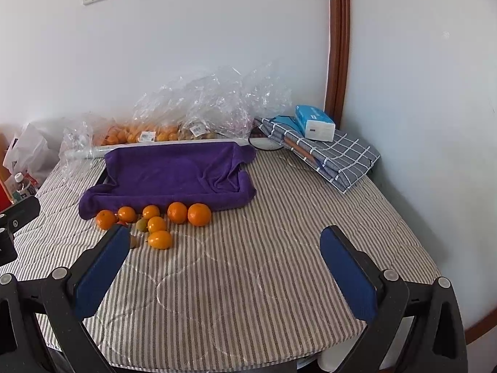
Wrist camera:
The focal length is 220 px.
how far and which way, in camera directions (left/right, up/down, forward/back), is the purple towel located at (203, 172) from the grey checked cloth located at (343, 161)?
34.6 cm left, 2.6 cm down and 0.7 cm forward
In the wrist camera image, does the grey checked cloth located at (343, 161) need to be moved right or left to be at the big orange located at (199, 213)?
Left
Does the big orange located at (199, 213) measure wider than 2 cm?
Yes
